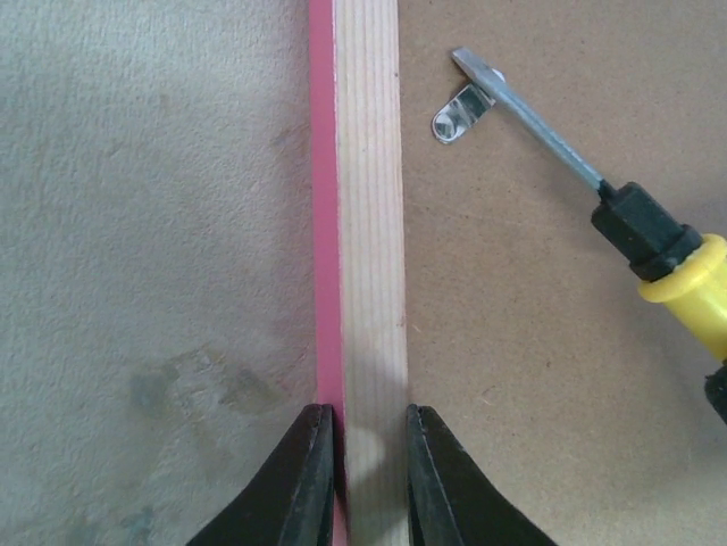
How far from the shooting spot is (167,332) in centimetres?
9.2

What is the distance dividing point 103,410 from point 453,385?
7.7cm

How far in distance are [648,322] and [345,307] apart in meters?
0.10

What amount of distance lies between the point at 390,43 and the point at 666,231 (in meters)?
0.07

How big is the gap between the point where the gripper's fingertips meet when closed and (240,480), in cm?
3.1

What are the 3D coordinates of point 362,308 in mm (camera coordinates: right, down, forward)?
(0, 7, 86)

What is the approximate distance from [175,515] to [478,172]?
0.346ft

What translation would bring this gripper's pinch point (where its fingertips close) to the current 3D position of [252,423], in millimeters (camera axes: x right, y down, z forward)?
(-26, -1, 3)

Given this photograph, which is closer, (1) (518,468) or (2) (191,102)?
(2) (191,102)

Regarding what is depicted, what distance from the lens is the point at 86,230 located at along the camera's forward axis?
0.09 metres

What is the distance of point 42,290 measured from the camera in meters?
0.08

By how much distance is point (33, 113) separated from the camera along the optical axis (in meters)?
0.08

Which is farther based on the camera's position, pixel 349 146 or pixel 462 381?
pixel 462 381

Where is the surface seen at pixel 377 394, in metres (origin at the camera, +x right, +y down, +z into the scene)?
(0.002, 0.023, 0.086)

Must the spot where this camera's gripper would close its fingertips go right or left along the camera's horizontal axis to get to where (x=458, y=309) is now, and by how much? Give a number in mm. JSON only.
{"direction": "right", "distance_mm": 22}

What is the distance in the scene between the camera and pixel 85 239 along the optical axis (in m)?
0.09

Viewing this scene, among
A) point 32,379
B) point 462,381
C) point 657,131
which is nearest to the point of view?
point 32,379

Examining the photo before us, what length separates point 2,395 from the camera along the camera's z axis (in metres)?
0.08

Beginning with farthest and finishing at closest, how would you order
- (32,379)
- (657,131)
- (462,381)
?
(657,131)
(462,381)
(32,379)

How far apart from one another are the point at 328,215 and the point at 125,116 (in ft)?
0.15

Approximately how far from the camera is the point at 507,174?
0.12m

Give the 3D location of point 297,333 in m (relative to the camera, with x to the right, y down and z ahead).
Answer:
(-0.016, 0.014, 0.102)

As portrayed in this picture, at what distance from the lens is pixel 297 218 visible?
103 millimetres

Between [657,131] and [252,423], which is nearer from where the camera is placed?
[252,423]

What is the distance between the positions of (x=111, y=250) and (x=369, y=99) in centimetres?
6.0

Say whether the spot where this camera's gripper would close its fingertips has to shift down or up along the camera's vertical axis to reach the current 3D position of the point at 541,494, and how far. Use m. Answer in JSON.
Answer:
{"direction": "down", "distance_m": 0.025}

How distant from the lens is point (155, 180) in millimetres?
92
